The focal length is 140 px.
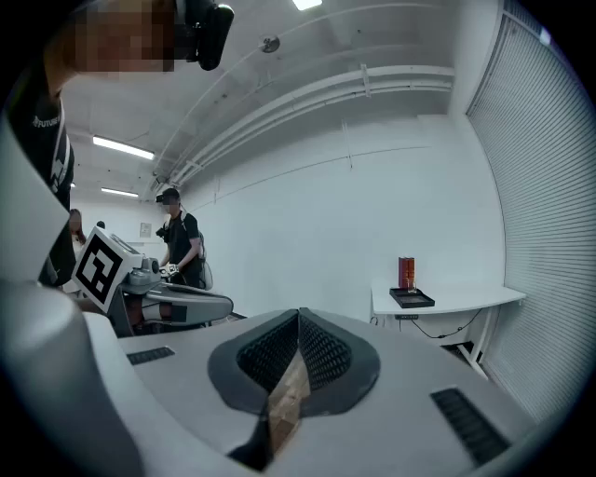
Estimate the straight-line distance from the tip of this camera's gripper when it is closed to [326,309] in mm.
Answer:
1520

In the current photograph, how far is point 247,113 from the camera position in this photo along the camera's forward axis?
1.704 metres

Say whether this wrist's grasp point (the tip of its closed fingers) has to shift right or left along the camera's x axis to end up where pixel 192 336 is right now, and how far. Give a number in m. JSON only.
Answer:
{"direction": "left", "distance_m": 0.046}

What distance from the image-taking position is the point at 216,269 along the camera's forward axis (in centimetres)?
229.9

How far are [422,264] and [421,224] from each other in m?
0.368

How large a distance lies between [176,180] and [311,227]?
127.70 inches

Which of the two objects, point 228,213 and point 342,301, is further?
point 228,213

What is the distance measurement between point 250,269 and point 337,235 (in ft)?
4.238

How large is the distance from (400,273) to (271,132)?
2.525m

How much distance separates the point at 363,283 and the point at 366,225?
0.563 m

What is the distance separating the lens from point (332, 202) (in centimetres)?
144.1

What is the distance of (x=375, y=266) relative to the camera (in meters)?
1.225

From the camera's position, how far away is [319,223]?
149.8 cm

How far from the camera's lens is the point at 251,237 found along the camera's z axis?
192.9 cm

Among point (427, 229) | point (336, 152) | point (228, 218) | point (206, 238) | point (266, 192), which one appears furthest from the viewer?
point (206, 238)

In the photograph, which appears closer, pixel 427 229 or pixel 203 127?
pixel 427 229

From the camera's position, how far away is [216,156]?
1.961 m

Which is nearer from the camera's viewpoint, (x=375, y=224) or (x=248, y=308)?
(x=375, y=224)

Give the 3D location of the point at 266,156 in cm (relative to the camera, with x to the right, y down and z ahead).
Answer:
(-46.7, -123.9, 190.6)

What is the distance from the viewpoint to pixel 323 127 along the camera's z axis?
4.999 ft

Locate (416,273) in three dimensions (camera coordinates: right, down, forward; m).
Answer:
(1.088, 0.318, 1.047)

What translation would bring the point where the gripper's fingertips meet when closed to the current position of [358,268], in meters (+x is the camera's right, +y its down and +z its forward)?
(0.593, 0.240, 1.191)

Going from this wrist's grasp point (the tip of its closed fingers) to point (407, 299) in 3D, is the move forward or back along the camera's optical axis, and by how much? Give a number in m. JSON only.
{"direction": "forward", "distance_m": 0.665}

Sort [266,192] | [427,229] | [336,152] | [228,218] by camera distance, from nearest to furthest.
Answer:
[427,229], [336,152], [266,192], [228,218]

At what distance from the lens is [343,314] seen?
1329 mm

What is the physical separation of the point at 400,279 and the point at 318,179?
1.310 metres

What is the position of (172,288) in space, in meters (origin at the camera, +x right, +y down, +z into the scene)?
(-0.171, 0.068, 0.149)
